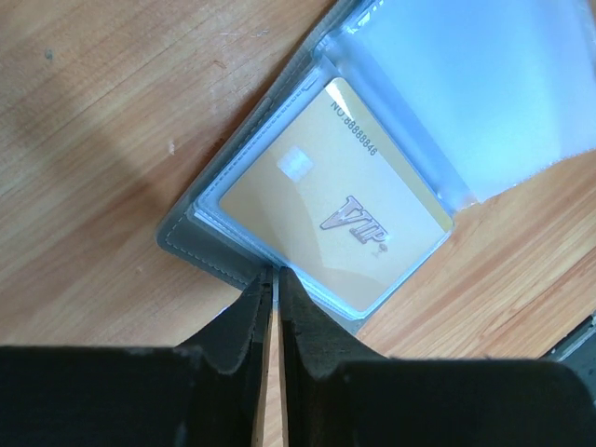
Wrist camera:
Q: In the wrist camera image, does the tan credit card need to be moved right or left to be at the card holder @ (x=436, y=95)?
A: right
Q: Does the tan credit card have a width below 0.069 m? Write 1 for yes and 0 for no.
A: 1
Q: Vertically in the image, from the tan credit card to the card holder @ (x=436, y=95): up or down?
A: up
